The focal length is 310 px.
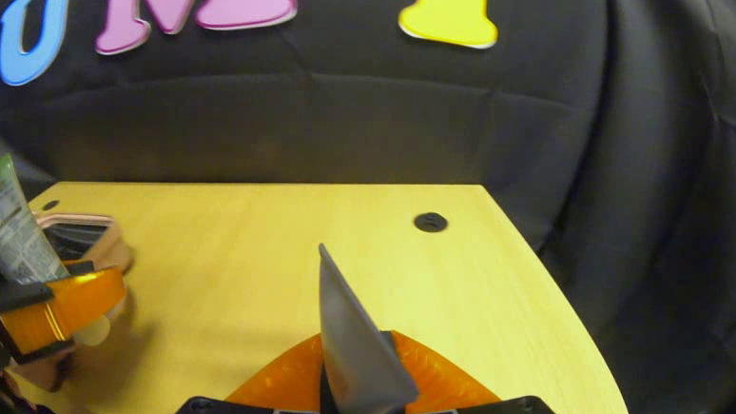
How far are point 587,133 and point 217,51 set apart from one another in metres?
0.74

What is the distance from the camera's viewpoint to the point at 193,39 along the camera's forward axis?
34.8 cm

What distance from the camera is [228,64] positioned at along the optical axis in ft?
1.28

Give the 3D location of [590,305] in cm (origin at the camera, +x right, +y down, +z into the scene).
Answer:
(54.0, 27.5, 56.1)

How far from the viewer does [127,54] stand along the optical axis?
1.094 feet

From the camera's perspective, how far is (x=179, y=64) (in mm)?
372

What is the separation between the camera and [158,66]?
36.5 cm

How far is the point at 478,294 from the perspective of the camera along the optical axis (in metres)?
0.33

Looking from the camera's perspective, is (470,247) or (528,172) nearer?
(470,247)

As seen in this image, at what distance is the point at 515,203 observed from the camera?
62.2 cm

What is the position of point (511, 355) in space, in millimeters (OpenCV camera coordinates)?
(143, 168, 247)

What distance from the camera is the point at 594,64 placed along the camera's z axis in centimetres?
43.3

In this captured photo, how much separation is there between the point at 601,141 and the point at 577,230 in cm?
23.9

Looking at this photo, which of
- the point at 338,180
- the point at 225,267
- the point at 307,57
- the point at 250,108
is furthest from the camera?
the point at 338,180

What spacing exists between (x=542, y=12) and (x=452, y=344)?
601 mm

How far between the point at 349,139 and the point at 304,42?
20.1 cm

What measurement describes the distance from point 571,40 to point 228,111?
2.155 feet

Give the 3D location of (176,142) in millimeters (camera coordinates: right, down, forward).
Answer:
(-357, -134, 476)

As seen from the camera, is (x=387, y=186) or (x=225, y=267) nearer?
(x=225, y=267)

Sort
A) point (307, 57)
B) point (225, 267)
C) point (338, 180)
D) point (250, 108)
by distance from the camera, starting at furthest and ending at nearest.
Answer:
point (338, 180), point (250, 108), point (307, 57), point (225, 267)

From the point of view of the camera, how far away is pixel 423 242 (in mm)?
431

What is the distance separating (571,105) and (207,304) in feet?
2.37

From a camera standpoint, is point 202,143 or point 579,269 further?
point 579,269
